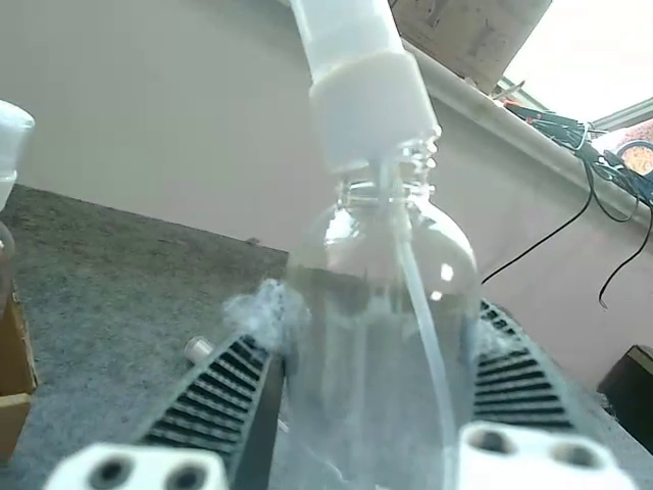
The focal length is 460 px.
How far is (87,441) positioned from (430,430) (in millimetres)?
202

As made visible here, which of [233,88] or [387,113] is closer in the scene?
[387,113]

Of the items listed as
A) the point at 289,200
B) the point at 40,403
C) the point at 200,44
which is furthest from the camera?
the point at 289,200

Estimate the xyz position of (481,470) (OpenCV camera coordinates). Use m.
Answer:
(0.024, 0.035, 0.072)

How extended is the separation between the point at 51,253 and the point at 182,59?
7.50 inches

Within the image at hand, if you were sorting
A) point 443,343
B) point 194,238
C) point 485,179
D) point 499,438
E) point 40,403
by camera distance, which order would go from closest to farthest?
point 499,438 < point 443,343 < point 40,403 < point 194,238 < point 485,179

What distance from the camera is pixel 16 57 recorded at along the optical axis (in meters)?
0.353

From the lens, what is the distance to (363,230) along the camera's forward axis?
3.95 inches

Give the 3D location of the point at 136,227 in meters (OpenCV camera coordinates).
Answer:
(-0.176, -0.016, 0.429)

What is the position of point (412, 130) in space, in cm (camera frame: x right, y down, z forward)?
(1.8, -2.4, 9.5)

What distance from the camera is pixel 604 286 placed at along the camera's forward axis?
860 millimetres

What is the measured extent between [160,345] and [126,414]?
0.207 ft

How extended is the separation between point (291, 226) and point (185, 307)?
191 mm

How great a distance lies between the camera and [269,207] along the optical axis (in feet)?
1.647

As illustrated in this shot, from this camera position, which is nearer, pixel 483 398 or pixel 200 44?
pixel 483 398

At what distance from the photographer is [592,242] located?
771mm

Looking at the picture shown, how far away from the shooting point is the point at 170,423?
0.088 metres

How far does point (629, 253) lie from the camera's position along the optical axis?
82.8 centimetres

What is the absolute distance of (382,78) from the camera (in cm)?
9.4

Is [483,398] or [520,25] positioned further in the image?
[520,25]

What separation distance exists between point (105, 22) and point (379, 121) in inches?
14.04

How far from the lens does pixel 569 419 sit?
8.3cm

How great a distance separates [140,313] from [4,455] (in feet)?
0.440
